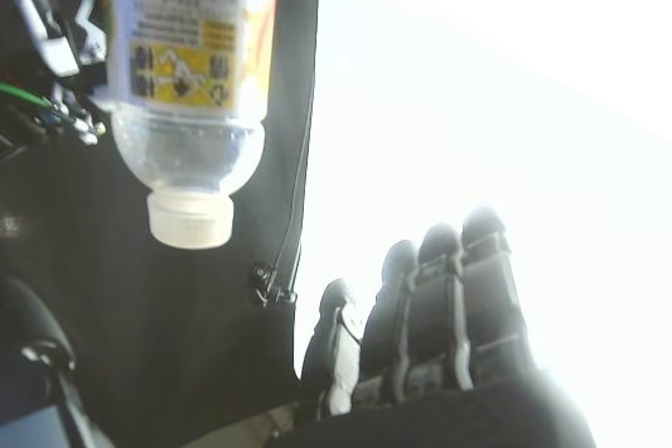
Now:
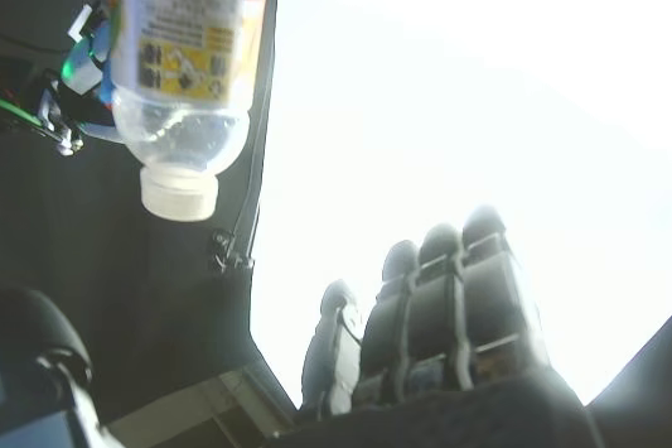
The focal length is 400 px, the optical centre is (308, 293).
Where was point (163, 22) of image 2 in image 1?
[152, 19]
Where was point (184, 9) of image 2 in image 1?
[176, 2]
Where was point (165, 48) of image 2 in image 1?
[157, 50]
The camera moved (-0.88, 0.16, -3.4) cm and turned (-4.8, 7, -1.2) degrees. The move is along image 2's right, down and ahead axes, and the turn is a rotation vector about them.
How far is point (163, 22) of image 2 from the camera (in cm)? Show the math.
Same point in image 1: (152, 19)
Lens distortion: too large to triangulate
Depth by eye: about 14.6 cm
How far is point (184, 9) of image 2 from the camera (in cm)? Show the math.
Same point in image 1: (176, 2)
Lens distortion: too large to triangulate
Depth by eye: about 14.5 cm
